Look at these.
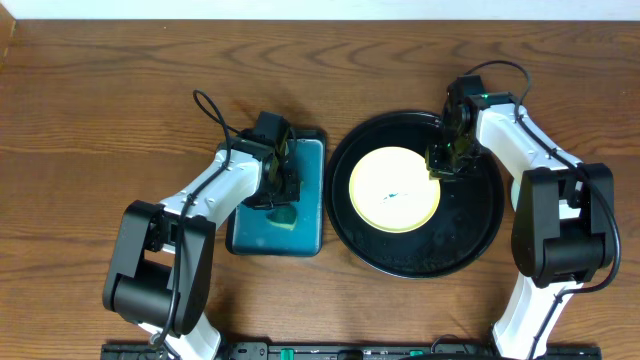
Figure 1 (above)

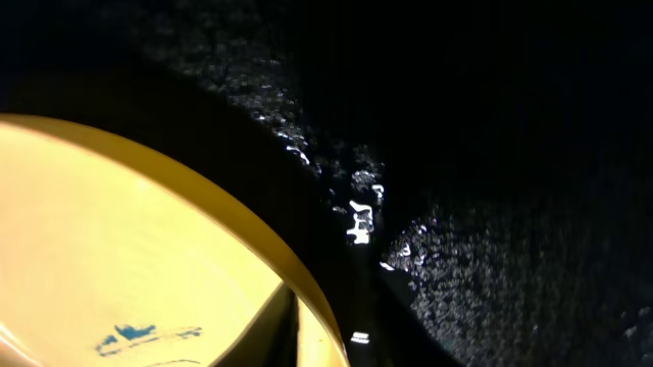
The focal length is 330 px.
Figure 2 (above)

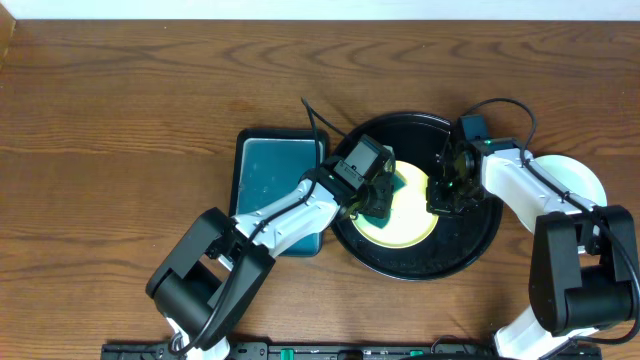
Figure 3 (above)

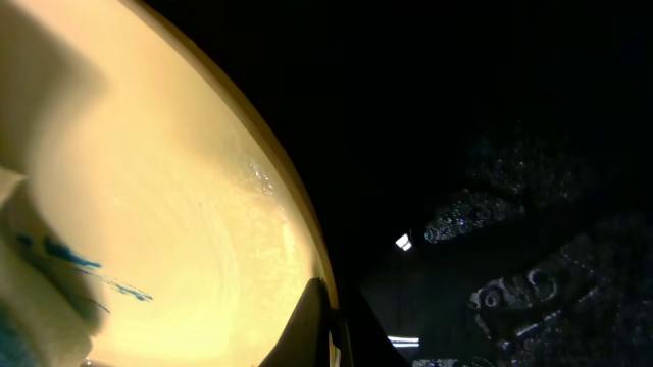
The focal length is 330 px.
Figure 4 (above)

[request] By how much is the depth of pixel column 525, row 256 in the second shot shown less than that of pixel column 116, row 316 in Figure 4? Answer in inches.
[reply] 1.4 inches
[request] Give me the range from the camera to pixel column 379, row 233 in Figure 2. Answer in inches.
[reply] Around 3.9 inches
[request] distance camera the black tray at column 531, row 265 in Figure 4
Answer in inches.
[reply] Around 3.3 inches
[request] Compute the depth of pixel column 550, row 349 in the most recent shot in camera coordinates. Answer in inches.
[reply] Around 3.7 inches
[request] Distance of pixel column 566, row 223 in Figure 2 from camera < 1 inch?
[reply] No
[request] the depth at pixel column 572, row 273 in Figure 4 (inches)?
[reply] Around 3.3 inches
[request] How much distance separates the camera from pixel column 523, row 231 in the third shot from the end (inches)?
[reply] Around 3.7 inches
